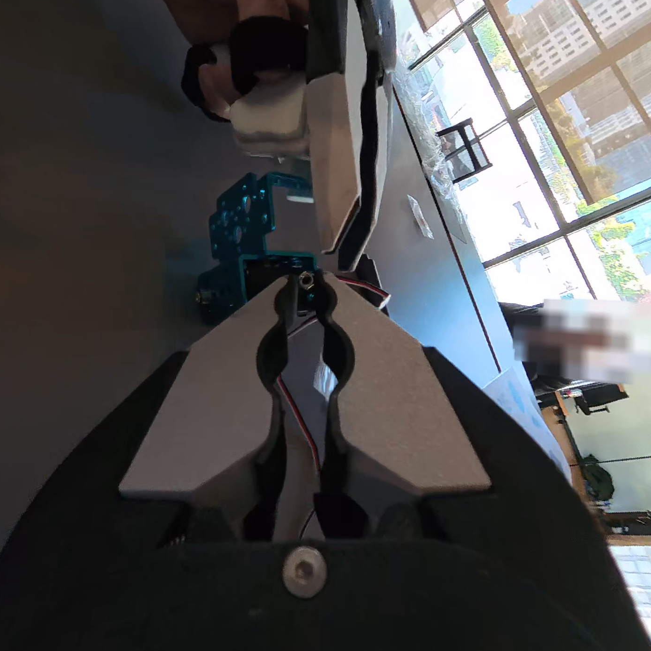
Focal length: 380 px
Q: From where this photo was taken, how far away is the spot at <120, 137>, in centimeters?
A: 17.3
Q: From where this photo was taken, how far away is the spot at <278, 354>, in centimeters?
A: 10.5
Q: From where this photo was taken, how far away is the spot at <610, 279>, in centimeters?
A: 306.5
